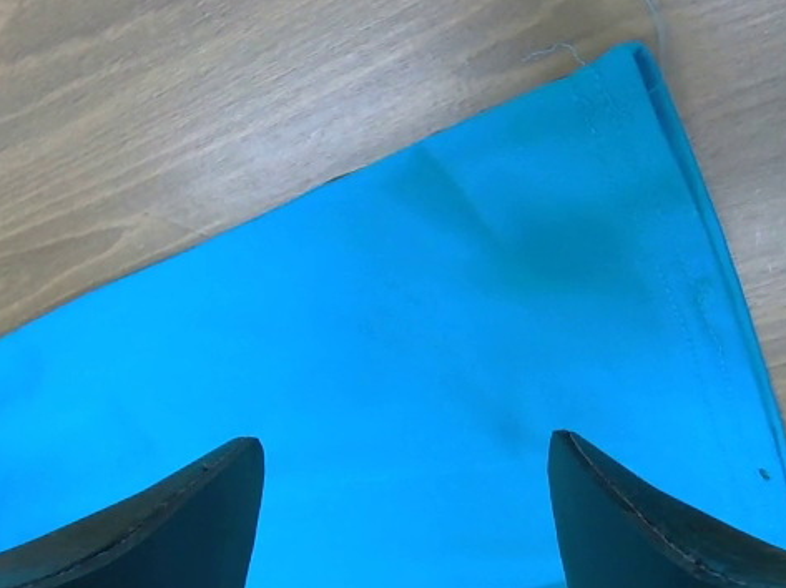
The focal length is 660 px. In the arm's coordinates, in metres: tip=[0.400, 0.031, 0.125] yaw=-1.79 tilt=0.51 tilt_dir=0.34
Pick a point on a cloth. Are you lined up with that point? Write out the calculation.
Cloth: pixel (520, 276)
Where the gripper would land: (487, 307)
Error right in the picture ~ 0.011 m
Error up in the picture ~ 0.012 m
Picture right, in the arm's axes = (cos(yaw), sin(yaw)) = (cos(-1.79), sin(-1.79)) = (-0.217, -0.976)
Picture up, in the arm's axes = (-sin(yaw), cos(yaw)) = (0.976, -0.217)
Move = error right * picture right + error up * picture up = 0.011 * (-0.217, -0.976) + 0.012 * (0.976, -0.217) = (0.009, -0.013) m
Target = tip + move = (0.400, 0.031) + (0.009, -0.013) = (0.409, 0.018) m
Length of the move = sqrt(0.009**2 + (-0.013)**2) = 0.016 m
Lined up (within 0.02 m)? 0.016 < 0.02, so yes
